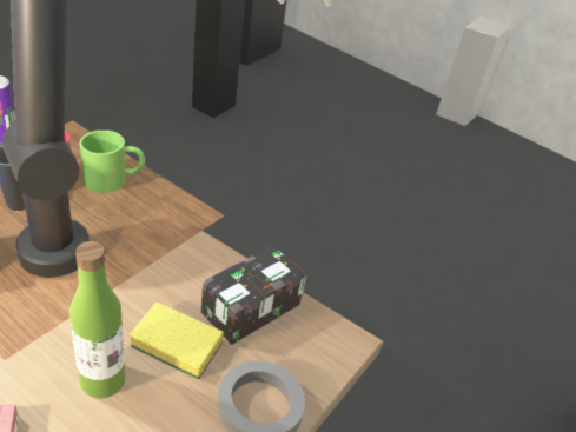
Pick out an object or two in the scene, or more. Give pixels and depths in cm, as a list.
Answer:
- sponge [177,340]: 81.7 cm
- bottle [97,326]: 67.4 cm

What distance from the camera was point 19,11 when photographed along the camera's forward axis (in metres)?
0.676

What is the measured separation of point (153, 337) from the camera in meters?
0.815

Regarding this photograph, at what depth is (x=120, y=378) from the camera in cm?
76.2

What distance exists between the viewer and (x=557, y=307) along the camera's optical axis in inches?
90.66

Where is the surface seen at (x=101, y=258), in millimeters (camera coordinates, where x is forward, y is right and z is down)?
(638, -200, 46)

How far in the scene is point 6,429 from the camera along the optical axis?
67.7 cm

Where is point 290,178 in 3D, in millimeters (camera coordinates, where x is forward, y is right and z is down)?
(2701, 4, -165)

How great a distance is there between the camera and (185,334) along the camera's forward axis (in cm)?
82.7

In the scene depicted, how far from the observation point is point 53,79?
734 mm

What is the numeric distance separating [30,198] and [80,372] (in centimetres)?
26.4

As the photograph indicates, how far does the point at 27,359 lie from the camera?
786 millimetres
